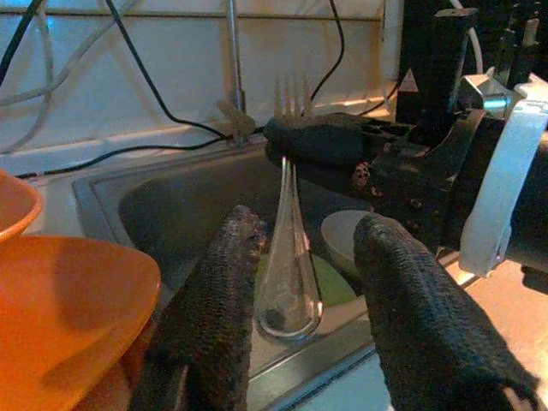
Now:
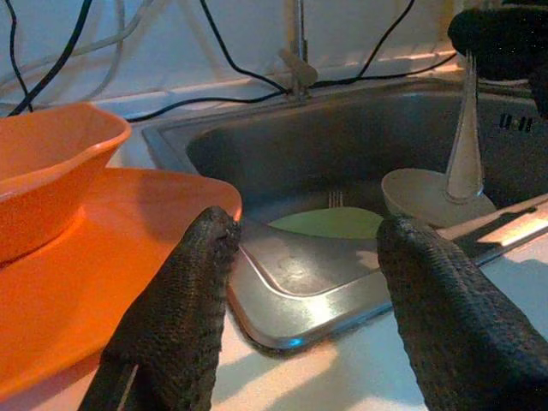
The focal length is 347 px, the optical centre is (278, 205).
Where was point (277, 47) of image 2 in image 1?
[216, 96]
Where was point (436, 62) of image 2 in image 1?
[368, 108]
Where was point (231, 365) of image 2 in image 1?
out of view
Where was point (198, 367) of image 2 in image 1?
on the gripper
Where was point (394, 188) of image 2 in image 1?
[334, 233]
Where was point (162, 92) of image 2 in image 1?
[97, 140]
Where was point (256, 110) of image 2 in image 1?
[196, 158]
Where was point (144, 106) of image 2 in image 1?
[76, 156]
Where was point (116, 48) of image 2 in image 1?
[44, 99]
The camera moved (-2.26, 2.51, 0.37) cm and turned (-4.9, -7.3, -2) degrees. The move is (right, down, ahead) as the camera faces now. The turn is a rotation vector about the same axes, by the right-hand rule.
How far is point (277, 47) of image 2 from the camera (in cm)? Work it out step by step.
In image 1: (216, 96)
Lens distortion: small
With the camera's turn undone = (216, 96) rotated by (4.9, 7.3, 2) degrees = (264, 63)
Disparity in y = 63 - 47 = 16 px
Pixels from centre = 63 - 205 = -142 px
Depth = (focal length * move down - pixels from centre * move ahead) / disparity = (347 * 2.51 - (-142) * 0.37) / 16 = (870.97 - (-52.54)) / 16 = 923.51 / 16 = 57.7 cm
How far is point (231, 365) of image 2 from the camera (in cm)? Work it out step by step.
In image 1: out of view, so can't triangulate
Depth: about 13.6 cm
